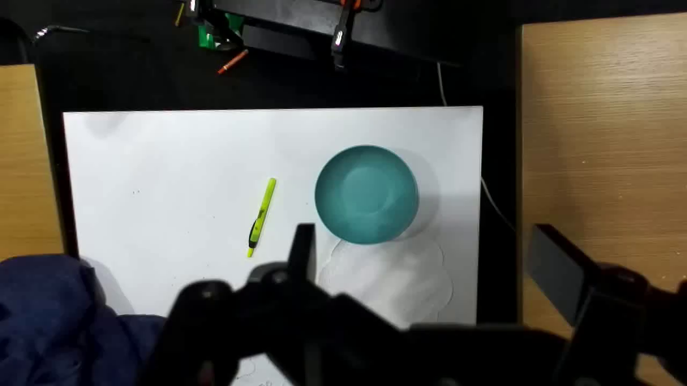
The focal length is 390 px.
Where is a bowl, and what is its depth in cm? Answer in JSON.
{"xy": [366, 186], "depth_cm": 73.1}
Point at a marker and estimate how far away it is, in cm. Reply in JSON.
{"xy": [256, 228], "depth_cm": 73.2}
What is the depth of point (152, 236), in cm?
73.5
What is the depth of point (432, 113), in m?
0.708
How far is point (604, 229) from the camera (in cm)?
73.0
